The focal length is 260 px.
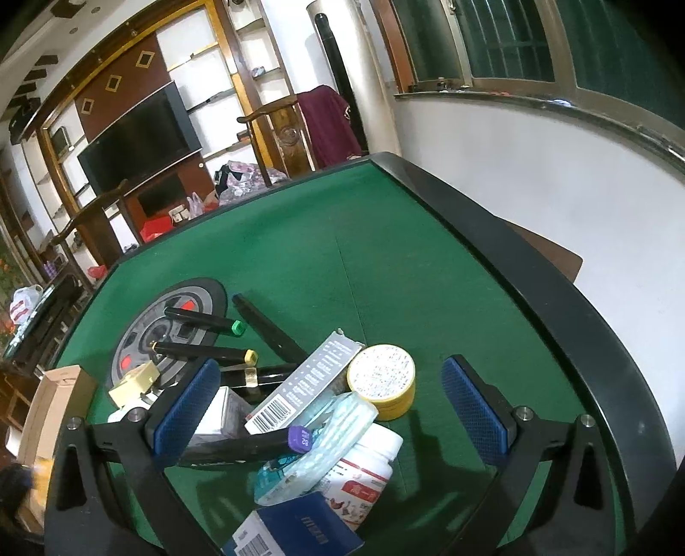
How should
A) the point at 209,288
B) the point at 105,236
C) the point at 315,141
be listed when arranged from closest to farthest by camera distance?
1. the point at 209,288
2. the point at 105,236
3. the point at 315,141

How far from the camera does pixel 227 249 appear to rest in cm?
42.8

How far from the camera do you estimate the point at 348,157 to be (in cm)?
106.1

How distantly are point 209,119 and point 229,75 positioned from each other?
0.403m

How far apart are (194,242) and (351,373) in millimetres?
489

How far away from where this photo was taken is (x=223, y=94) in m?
1.559

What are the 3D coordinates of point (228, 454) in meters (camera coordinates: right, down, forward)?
(-0.057, 0.097, 0.118)

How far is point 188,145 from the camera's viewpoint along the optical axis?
1.684 m

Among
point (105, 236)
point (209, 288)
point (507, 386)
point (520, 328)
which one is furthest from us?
point (105, 236)

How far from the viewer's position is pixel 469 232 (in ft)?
0.885

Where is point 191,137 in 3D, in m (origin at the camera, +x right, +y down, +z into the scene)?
(-1.090, -1.148, 1.647)

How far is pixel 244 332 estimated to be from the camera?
260 millimetres

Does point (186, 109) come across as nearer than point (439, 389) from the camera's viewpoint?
No

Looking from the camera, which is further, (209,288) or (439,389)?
(209,288)

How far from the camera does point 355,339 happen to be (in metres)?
0.216

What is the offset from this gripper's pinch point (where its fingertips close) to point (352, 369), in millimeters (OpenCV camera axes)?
(12, 15, 24)

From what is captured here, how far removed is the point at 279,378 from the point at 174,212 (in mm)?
2429

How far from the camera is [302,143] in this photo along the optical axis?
1090 mm

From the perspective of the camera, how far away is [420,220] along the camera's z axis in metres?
0.329

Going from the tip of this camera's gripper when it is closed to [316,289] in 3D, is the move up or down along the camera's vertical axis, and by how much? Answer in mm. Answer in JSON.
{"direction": "up", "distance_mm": 30}

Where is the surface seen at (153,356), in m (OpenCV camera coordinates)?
(-0.219, 0.092, 0.266)

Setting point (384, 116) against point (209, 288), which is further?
point (384, 116)

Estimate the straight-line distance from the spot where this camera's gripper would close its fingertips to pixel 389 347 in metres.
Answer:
0.045

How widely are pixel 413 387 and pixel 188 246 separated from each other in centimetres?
52.1

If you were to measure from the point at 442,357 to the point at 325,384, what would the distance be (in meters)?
0.092

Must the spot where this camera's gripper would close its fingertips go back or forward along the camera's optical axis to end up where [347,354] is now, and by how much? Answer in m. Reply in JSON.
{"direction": "forward", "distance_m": 0.032}

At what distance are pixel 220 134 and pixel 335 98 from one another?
1.316 m
